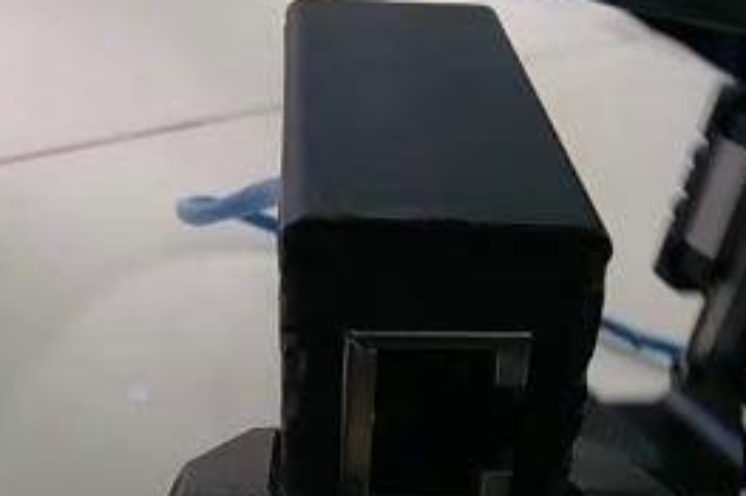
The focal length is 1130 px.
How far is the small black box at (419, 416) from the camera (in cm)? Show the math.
True span ~ 2.0 cm
Opposite edges: (285, 415), (580, 418)
Span in pixels = sqrt((580 - 285)**2 + (418 - 415)**2) = 295 px
Depth = focal length * true span / span in pixels = 1130 * 2.0 / 295 = 7.7 cm
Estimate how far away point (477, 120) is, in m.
0.086
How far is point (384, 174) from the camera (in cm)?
7.7
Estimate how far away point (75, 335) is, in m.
0.261
